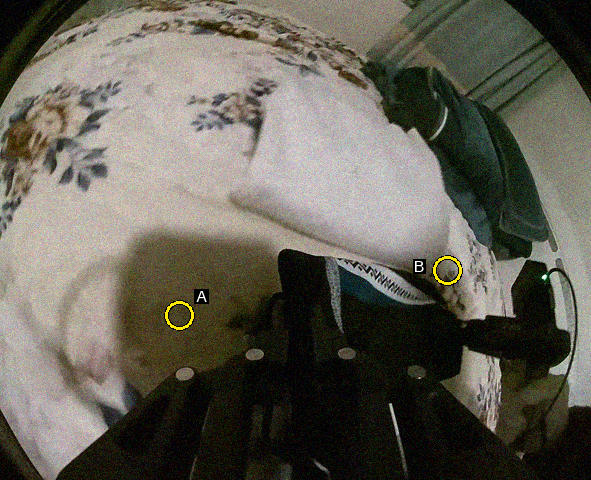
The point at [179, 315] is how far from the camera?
4.9 inches.
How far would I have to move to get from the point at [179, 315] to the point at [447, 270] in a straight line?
15.9 inches.
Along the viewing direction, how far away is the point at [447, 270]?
13.4 inches.
